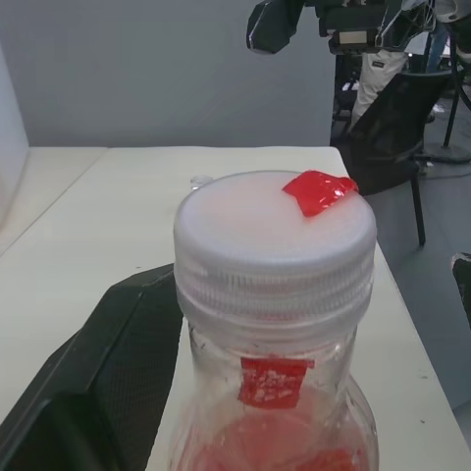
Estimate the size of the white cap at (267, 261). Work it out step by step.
True span ≈ 3.4 cm
Edge pixels: (176, 261), (373, 261)
Span in the image = 373 − 176 = 197 px
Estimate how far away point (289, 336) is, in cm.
6.2
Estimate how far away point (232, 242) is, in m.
0.06
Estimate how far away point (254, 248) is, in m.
0.06
